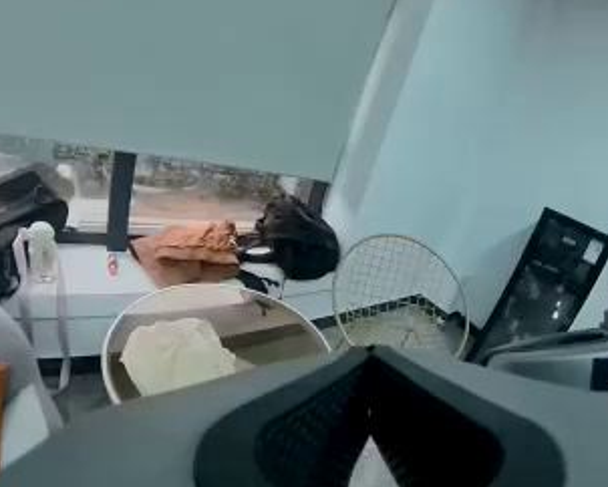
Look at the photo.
Is it the case that the basket at <121, 339> lies farther from the camera than point <156, 266>?

Nope.

i need the depth for point <147, 174>
Tell me briefly.

I'd estimate 140.8 cm.

Is it point <409, 133> or point <131, 268> that's closer to the camera? Tell me briefly.

Point <131, 268>.

